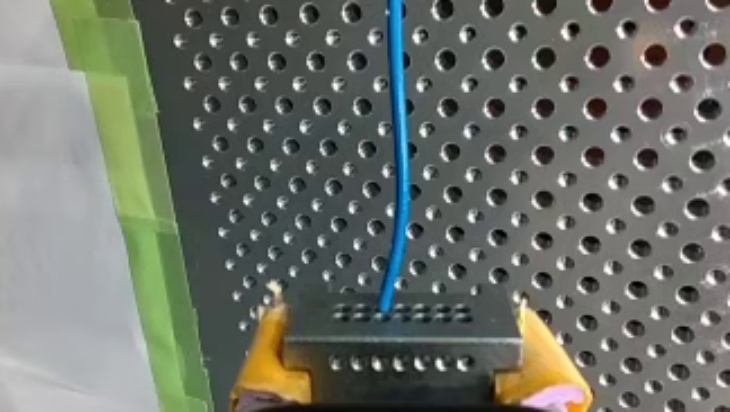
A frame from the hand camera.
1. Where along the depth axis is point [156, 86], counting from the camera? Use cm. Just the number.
34.7
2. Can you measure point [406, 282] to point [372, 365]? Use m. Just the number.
0.225
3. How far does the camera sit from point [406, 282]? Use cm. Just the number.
33.7
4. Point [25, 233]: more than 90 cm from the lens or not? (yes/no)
No.
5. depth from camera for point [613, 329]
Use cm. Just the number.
30.3
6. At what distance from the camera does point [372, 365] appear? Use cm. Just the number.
11.3
